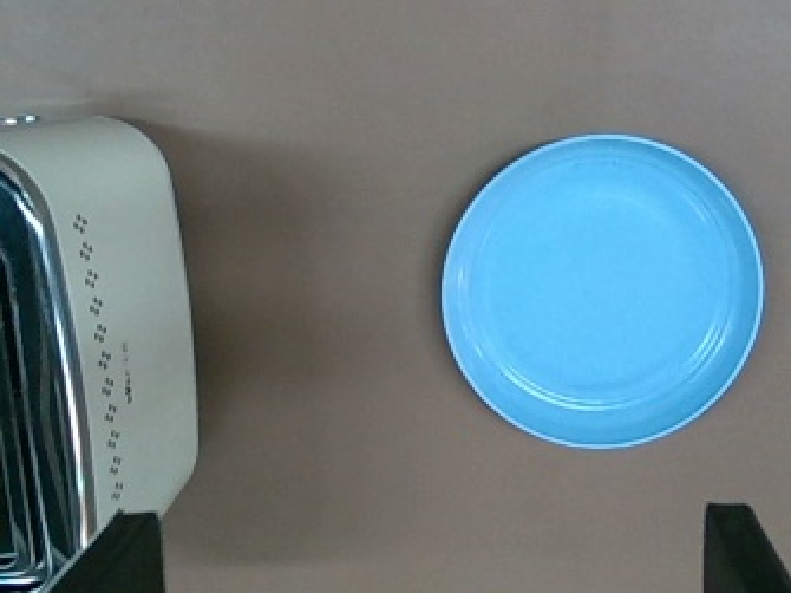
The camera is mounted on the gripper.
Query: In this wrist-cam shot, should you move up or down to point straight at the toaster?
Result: up
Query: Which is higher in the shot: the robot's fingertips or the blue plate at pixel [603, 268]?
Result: The blue plate at pixel [603, 268]
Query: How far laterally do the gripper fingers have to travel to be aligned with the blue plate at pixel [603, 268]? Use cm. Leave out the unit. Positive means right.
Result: 7.5
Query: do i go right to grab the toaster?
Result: No
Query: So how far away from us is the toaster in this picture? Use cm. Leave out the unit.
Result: 38.8
